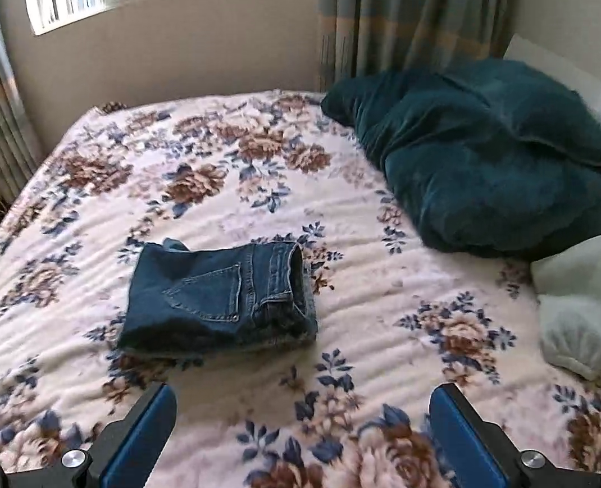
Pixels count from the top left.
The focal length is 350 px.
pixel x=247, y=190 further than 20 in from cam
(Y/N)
Y.
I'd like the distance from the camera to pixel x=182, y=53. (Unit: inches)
50.5 in.
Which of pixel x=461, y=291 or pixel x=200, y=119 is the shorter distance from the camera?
Pixel x=461, y=291.
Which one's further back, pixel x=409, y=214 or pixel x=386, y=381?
Pixel x=409, y=214.
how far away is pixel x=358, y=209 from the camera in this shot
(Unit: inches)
31.9 in.
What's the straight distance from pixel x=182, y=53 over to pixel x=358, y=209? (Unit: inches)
43.4 in.
